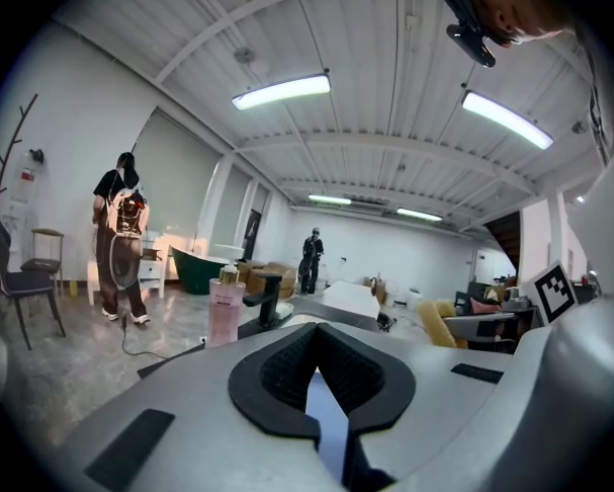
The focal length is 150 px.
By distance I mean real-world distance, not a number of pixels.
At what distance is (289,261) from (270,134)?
3.754 m

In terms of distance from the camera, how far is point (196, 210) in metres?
2.442

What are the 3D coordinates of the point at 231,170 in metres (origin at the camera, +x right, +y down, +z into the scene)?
(-1.643, -1.626, 2.946)

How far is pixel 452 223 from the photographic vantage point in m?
3.575

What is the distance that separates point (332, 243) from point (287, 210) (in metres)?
1.854

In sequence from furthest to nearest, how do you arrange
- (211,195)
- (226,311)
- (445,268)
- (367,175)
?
(445,268) > (367,175) > (211,195) > (226,311)

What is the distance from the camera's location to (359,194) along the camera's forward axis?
3.546 meters

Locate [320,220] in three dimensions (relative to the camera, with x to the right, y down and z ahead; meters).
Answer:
(0.431, -0.852, 4.985)

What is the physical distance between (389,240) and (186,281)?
4972 mm

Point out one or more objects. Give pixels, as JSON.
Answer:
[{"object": "plate", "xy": [325, 421]}]

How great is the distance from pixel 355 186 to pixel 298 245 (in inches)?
101.61

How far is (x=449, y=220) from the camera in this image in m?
3.264

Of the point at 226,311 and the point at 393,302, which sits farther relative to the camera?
the point at 393,302

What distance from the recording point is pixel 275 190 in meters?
4.313

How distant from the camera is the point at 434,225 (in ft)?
12.372

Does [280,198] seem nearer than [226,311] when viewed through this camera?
No

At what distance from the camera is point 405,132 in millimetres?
1596

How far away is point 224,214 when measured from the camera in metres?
3.029
